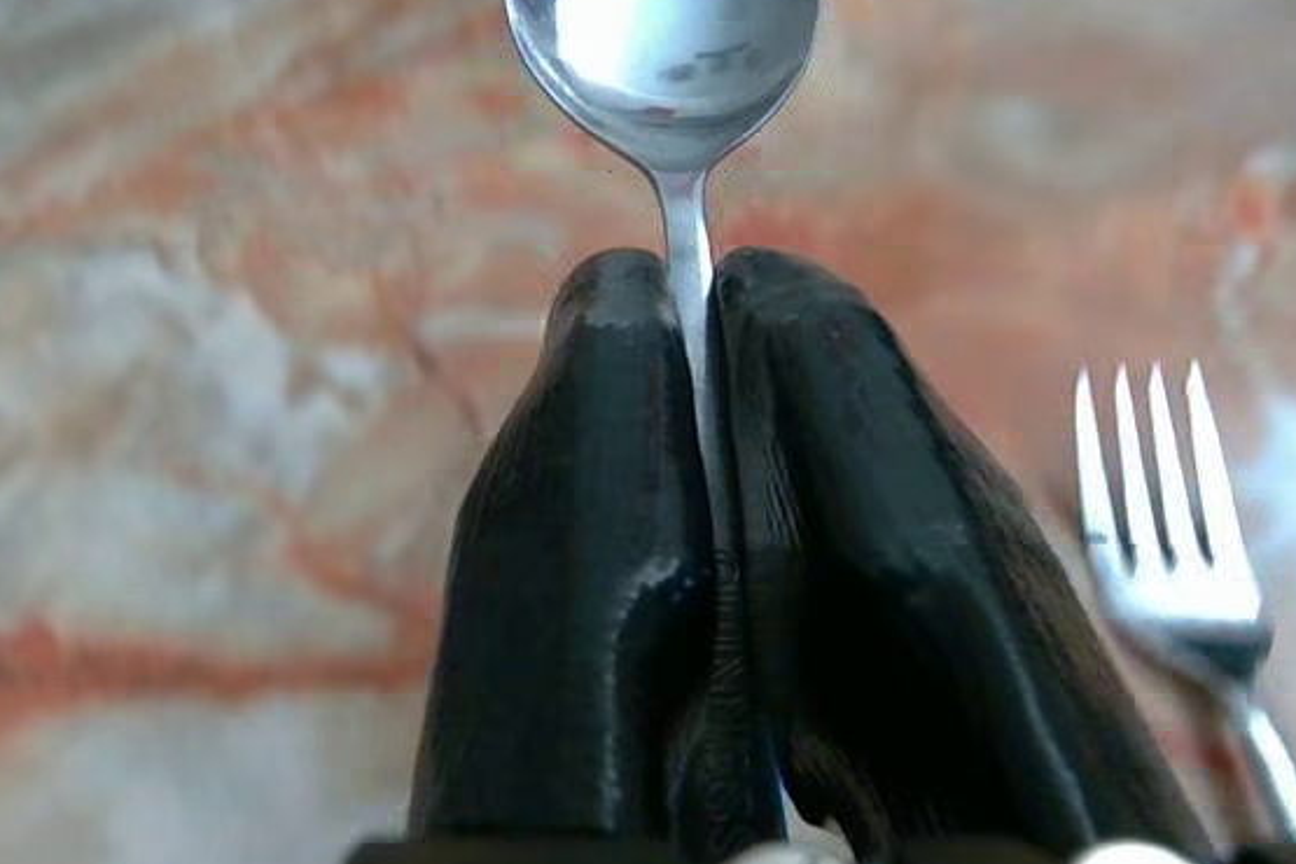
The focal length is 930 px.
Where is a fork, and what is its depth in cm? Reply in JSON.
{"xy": [1185, 601], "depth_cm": 14.5}
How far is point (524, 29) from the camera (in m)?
0.113
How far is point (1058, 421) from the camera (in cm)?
17.9
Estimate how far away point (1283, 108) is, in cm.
25.0
